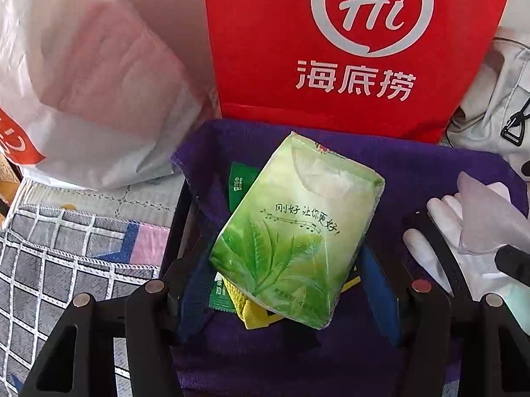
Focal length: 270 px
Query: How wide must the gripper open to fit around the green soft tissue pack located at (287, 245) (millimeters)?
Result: 53
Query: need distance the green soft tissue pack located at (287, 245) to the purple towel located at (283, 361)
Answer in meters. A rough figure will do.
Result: 0.11
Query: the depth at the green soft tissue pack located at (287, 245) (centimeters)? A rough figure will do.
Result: 10
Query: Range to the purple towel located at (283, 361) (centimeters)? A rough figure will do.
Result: 14
